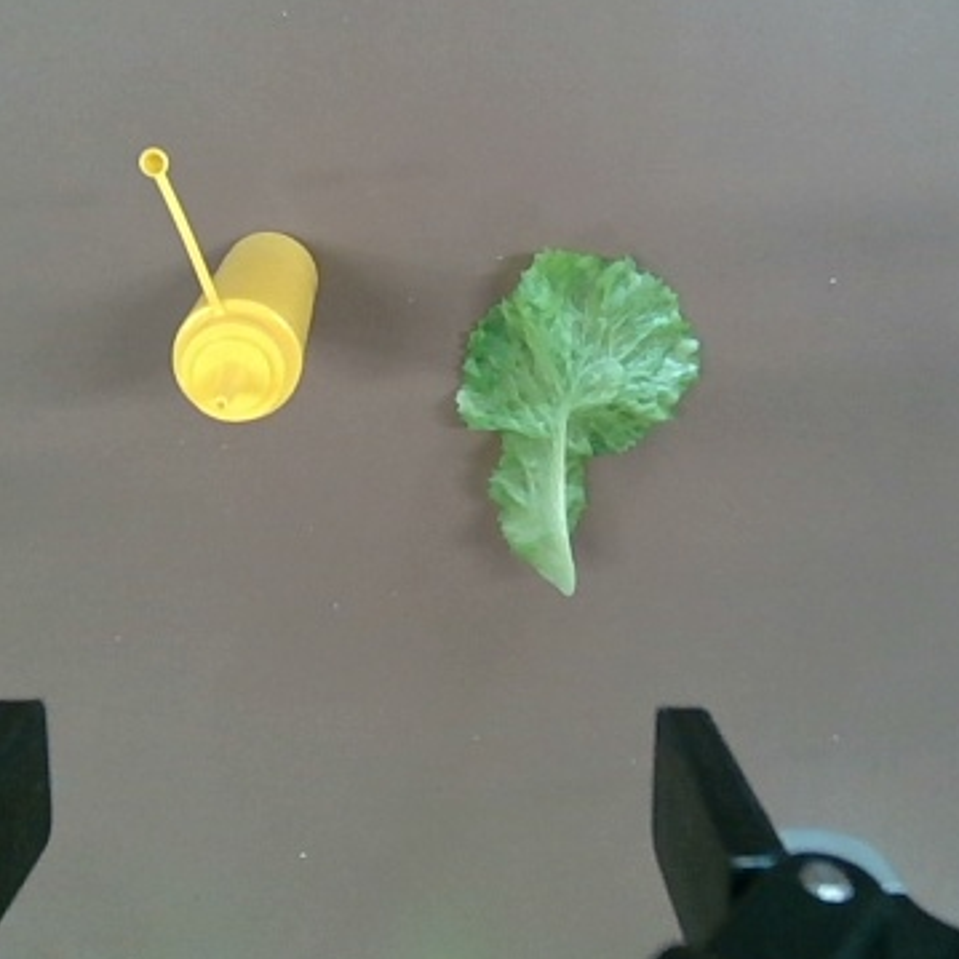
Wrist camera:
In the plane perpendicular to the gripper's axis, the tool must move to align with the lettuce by 9 centimeters right and 2 centimeters up.
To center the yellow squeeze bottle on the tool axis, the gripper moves 5 centimeters left and 4 centimeters up.
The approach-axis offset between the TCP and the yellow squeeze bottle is 21 centimeters.
